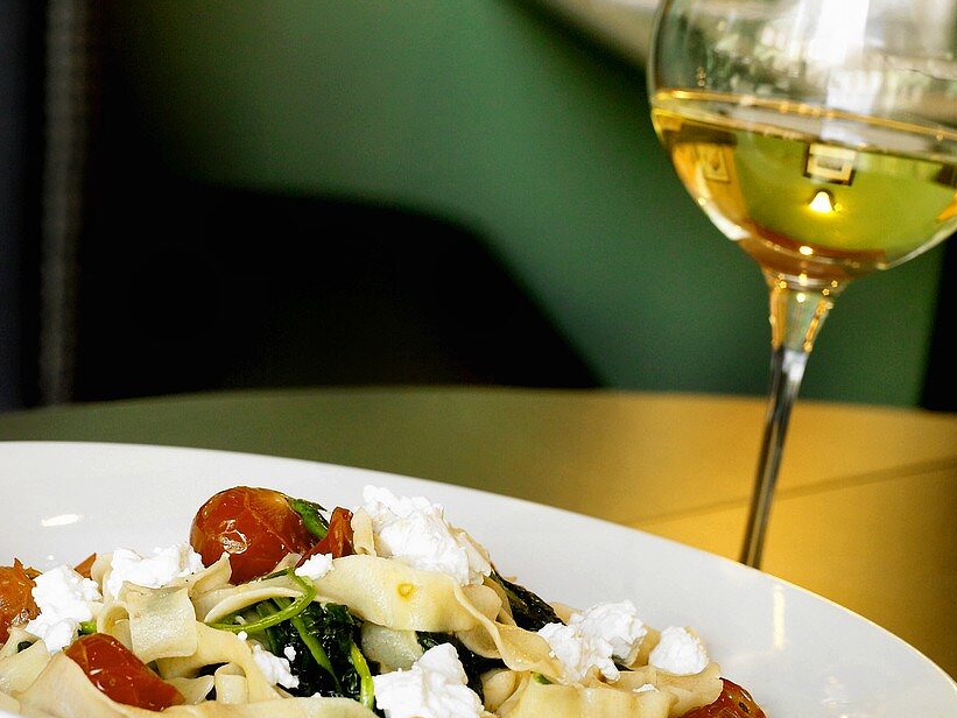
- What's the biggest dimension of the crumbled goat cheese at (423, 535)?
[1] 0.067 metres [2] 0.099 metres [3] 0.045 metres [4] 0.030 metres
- [4] 0.030 metres
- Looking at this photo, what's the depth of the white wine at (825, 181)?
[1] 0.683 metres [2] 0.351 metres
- [1] 0.683 metres
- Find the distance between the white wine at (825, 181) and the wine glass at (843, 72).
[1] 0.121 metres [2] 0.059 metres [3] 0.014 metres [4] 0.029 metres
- [4] 0.029 metres
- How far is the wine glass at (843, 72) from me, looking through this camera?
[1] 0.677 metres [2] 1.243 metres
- [1] 0.677 metres
